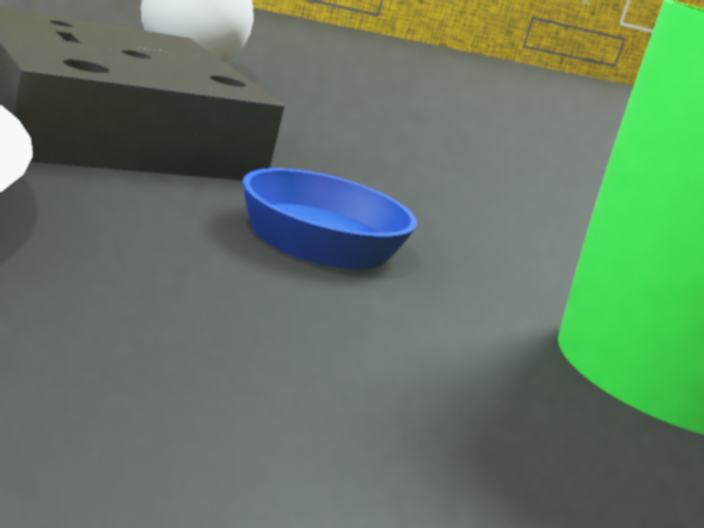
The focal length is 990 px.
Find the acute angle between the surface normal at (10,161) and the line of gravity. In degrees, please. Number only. 21
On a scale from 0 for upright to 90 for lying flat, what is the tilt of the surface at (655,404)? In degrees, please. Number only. 5
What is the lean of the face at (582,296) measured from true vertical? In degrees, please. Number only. 4
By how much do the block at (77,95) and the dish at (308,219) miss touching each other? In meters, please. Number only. 0.03
